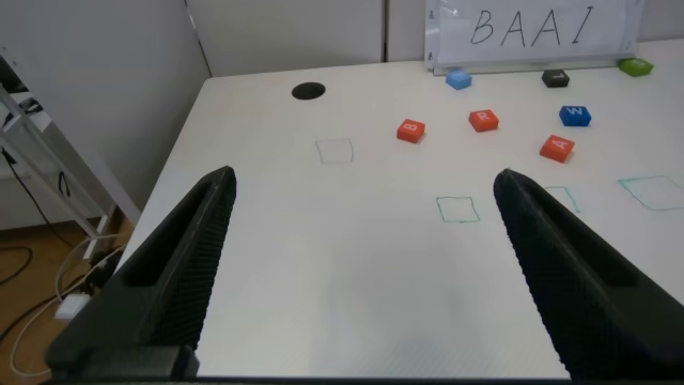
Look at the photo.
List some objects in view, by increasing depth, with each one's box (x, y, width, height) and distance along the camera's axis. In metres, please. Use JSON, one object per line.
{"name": "red letter block", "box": [540, 135, 35, 28], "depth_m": 0.428}
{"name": "red letter block", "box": [397, 119, 28, 24], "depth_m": 0.474}
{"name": "blue letter block", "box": [559, 106, 33, 20], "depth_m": 0.476}
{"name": "red letter block", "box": [469, 109, 30, 23], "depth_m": 0.478}
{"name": "black letter block", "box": [542, 70, 28, 18], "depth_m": 0.541}
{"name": "green block", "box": [619, 58, 35, 19], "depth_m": 0.551}
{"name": "light blue block", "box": [446, 70, 26, 20], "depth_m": 0.558}
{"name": "white paper sign", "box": [431, 0, 210, 66], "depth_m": 0.581}
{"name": "white power adapter", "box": [55, 294, 36, 28], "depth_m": 0.853}

